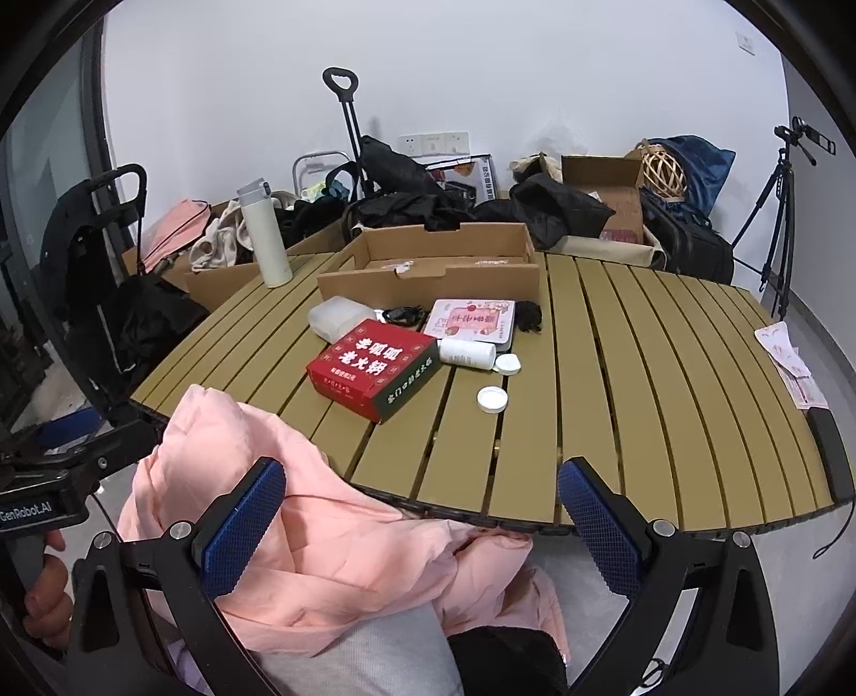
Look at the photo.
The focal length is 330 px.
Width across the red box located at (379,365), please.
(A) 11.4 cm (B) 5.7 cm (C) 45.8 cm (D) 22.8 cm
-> (A)
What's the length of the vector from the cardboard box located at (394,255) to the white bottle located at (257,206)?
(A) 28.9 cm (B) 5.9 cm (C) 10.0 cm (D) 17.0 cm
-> (A)
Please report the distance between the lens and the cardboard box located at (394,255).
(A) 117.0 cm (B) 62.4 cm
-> (B)
